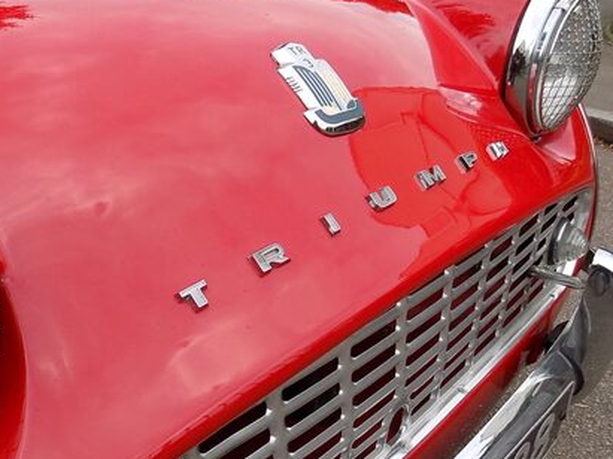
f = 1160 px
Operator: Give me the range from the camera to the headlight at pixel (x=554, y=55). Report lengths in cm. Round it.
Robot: ~133 cm
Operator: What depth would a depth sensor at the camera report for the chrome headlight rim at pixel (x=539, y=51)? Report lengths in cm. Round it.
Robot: ~133 cm
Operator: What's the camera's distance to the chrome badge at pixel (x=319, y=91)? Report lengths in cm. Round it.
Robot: ~117 cm
